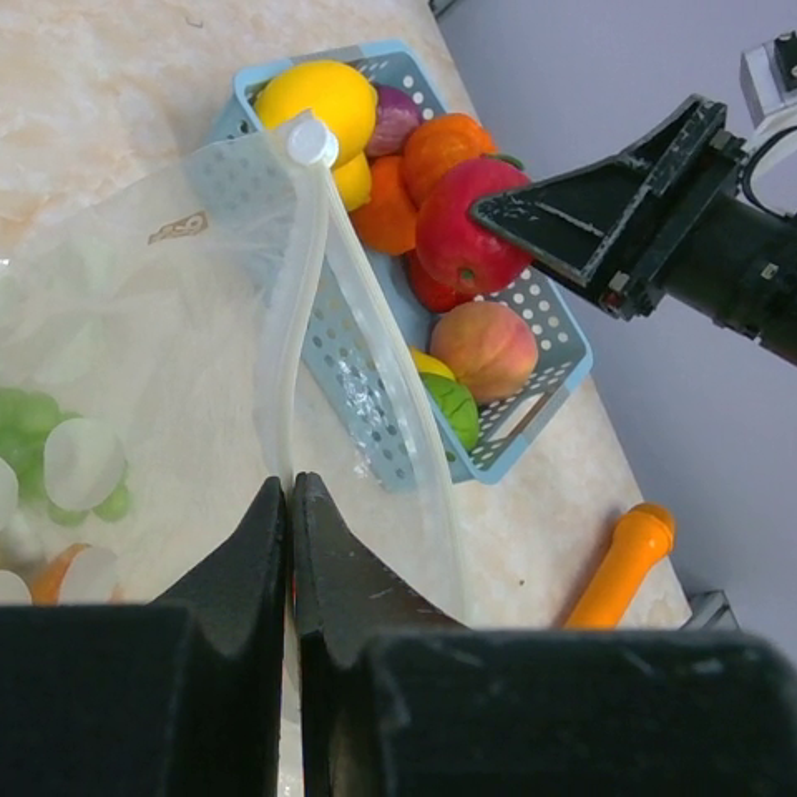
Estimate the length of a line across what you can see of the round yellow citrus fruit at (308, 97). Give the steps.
Physical size ~ 7.0 cm
Opposite edges: (272, 80), (373, 128)
Size in pixels = sqrt((373 - 272)**2 + (128 - 80)**2) = 112 px
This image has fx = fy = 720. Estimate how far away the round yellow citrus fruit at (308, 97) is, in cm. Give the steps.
Distance from the camera = focal length * physical size / size in pixels = 720 * 7.0 / 112 = 45.0 cm
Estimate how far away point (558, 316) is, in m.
0.580
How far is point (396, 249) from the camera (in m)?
0.556
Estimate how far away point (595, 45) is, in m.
0.732
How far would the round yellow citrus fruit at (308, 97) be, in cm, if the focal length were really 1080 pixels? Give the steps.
Distance from the camera = focal length * physical size / size in pixels = 1080 * 7.0 / 112 = 67.5 cm
